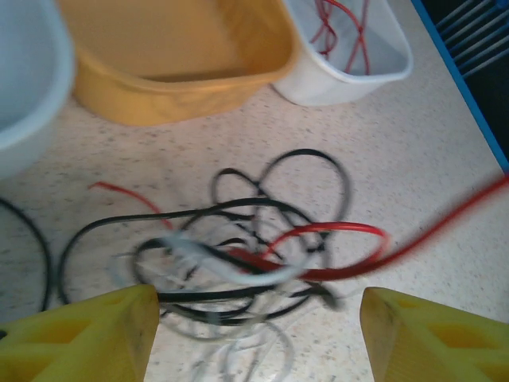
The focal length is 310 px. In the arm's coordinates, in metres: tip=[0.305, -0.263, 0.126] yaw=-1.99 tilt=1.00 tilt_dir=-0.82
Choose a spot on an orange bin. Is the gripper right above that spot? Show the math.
Orange bin: at (160, 61)
Where the gripper would land: (161, 314)
Error right in the image ≈ -0.026 m
Error up in the image ≈ 0.179 m
Image right, in the arm's axes = (cos(yaw), sin(yaw)) = (cos(-1.99), sin(-1.99)) = (-0.407, -0.913)
Image up, in the arm's axes = (-sin(yaw), cos(yaw)) = (0.913, -0.407)
Move = error right · image right + error up · image up = -0.026 · (-0.407, -0.913) + 0.179 · (0.913, -0.407) = (0.174, -0.049) m
New position = tip + move = (0.305, -0.263) + (0.174, -0.049) = (0.479, -0.312) m
Distance to move = √(0.174² + (-0.049)²) = 0.181 m
Lined up (within 0.02 m)? 0.181 ≥ 0.02, so no
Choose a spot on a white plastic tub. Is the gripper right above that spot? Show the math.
White plastic tub: at (316, 83)
Where the gripper would land: (161, 314)
Error right in the image ≈ 0.094 m
Error up in the image ≈ 0.181 m
Image right, in the arm's axes = (cos(yaw), sin(yaw)) = (cos(-1.99), sin(-1.99)) = (-0.407, -0.913)
Image up, in the arm's axes = (-sin(yaw), cos(yaw)) = (0.913, -0.407)
Move = error right · image right + error up · image up = 0.094 · (-0.407, -0.913) + 0.181 · (0.913, -0.407) = (0.127, -0.159) m
New position = tip + move = (0.305, -0.263) + (0.127, -0.159) = (0.432, -0.422) m
Distance to move = √(0.127² + (-0.159)²) = 0.203 m
Lined up (within 0.02 m)? 0.203 ≥ 0.02, so no
